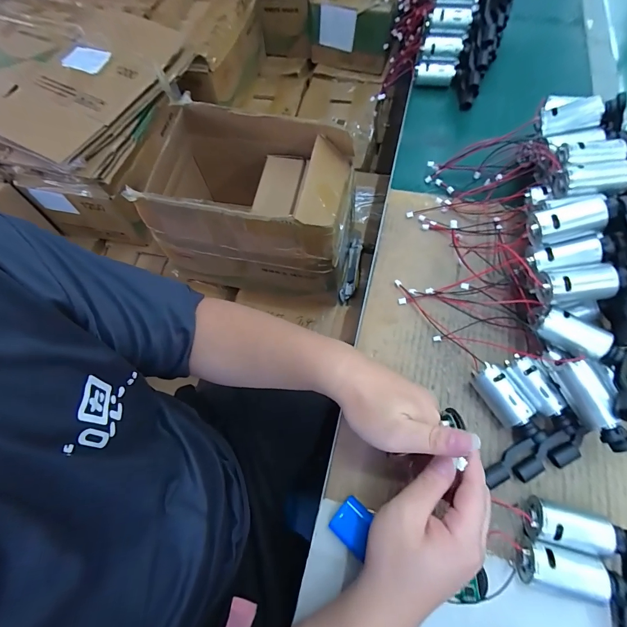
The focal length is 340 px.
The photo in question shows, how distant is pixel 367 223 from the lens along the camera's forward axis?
2.580 feet

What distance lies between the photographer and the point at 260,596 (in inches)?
18.87

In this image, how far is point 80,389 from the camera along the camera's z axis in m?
0.242

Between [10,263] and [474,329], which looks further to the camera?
[474,329]

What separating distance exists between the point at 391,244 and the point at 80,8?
0.870 m

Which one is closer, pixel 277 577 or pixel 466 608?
pixel 466 608

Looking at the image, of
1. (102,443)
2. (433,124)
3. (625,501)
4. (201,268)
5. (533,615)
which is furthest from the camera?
(201,268)

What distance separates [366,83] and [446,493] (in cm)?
116.6

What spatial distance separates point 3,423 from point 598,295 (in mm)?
482

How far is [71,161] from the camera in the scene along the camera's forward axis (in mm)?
590

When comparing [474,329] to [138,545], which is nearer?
[138,545]

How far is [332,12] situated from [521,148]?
2.661 feet

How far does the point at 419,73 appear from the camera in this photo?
59.5cm

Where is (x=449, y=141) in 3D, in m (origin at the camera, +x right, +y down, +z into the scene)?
(0.219, -0.277, 0.554)

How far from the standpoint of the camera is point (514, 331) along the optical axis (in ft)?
1.294

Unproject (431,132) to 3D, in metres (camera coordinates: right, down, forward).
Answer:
(0.201, -0.307, 0.583)

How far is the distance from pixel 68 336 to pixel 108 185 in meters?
0.539

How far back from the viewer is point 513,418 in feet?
1.106

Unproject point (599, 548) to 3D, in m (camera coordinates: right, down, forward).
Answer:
(0.245, 0.201, 0.294)

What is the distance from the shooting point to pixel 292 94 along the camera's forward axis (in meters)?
1.026

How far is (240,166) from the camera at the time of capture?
727 mm

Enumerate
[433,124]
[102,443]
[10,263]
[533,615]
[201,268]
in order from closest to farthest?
[10,263] → [102,443] → [533,615] → [433,124] → [201,268]

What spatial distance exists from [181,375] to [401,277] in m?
0.296
